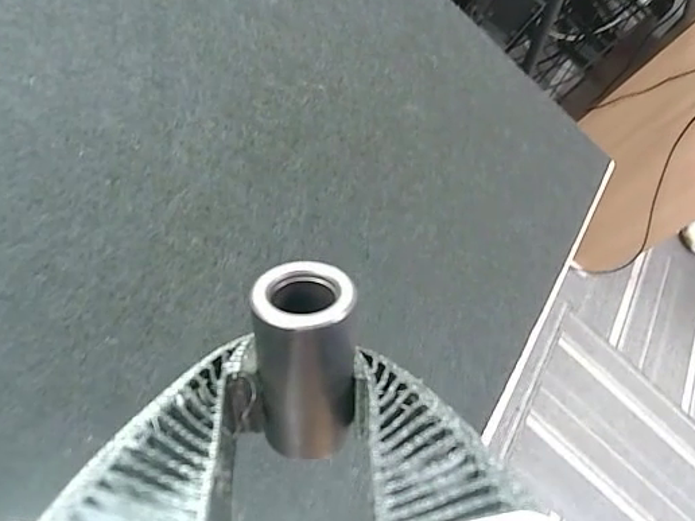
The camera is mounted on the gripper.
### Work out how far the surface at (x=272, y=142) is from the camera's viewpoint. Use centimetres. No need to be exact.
around 27 cm

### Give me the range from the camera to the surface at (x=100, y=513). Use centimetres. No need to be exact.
around 8 cm

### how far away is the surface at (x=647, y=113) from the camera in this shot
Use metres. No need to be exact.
around 1.30 m

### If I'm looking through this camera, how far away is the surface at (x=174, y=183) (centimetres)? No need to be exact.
around 23 cm

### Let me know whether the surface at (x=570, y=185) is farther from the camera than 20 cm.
yep

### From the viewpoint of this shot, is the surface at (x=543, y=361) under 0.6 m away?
nope

